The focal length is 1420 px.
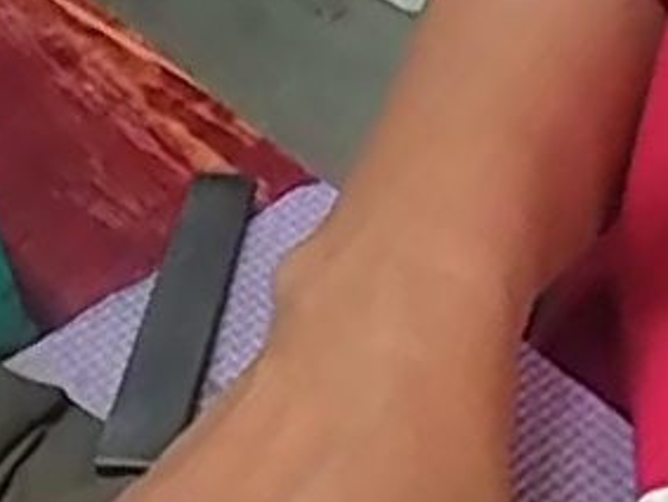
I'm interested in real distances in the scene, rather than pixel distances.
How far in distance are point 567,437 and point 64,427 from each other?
11.5 centimetres

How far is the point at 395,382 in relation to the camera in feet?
0.812

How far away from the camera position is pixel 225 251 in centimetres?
36.4

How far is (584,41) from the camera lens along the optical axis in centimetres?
32.5

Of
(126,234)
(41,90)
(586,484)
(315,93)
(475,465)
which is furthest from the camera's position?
(315,93)

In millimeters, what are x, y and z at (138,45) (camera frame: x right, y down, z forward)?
(-62, -65, 445)

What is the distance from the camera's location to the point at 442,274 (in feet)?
0.880

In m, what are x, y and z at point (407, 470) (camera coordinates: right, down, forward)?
(0.012, 0.036, 0.236)

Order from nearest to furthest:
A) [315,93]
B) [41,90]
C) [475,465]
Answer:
1. [475,465]
2. [41,90]
3. [315,93]

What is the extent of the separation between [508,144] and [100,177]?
0.150 metres

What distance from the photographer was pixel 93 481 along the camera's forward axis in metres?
0.321

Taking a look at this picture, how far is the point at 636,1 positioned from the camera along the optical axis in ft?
1.072

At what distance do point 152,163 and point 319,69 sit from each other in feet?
4.278

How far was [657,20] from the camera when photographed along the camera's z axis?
0.327 metres

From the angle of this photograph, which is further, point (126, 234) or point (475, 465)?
point (126, 234)

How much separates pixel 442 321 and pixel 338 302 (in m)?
0.021

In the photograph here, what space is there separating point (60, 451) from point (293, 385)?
94 millimetres

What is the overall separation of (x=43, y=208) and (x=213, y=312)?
75 mm

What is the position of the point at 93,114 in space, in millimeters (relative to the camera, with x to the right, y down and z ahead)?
(-72, -41, 425)

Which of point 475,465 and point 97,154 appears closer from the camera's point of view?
point 475,465

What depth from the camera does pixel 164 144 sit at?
1.358ft

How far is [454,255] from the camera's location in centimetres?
27.2
